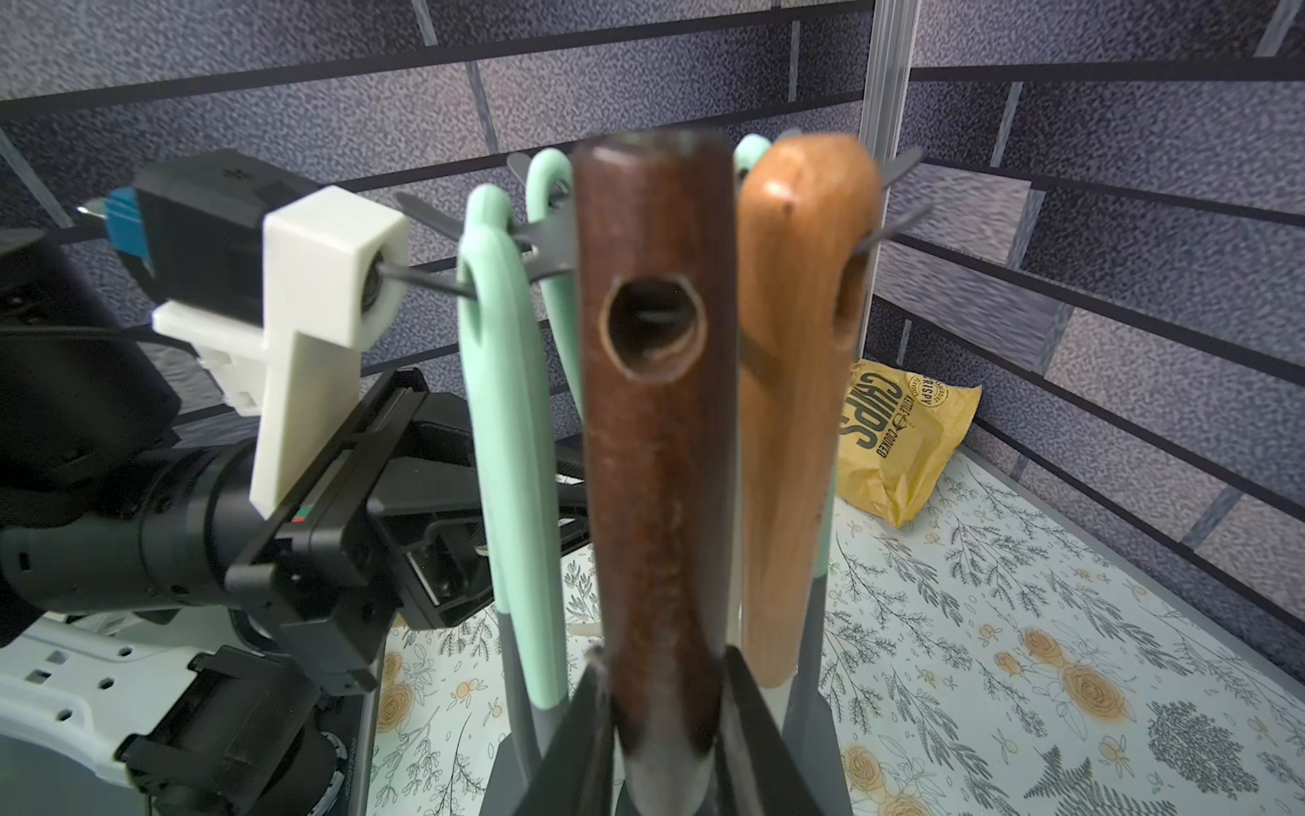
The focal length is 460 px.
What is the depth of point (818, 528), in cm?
9.5
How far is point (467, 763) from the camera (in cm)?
37.7
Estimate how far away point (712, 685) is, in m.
0.074
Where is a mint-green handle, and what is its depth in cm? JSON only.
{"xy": [500, 344], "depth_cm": 7.4}
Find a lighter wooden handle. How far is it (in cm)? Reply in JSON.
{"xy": [809, 196], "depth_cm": 5.9}
